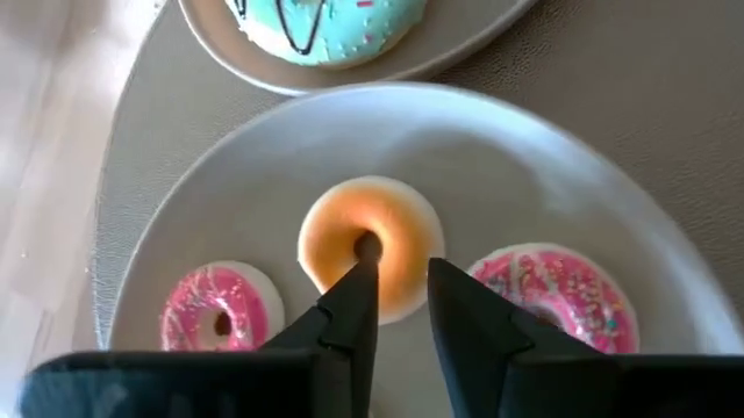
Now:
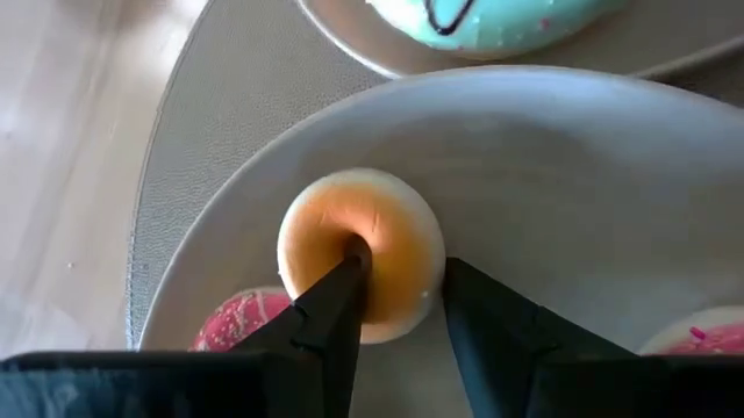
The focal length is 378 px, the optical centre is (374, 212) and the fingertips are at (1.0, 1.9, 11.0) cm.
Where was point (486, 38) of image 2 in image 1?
[333, 53]
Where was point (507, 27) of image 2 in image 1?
[344, 43]
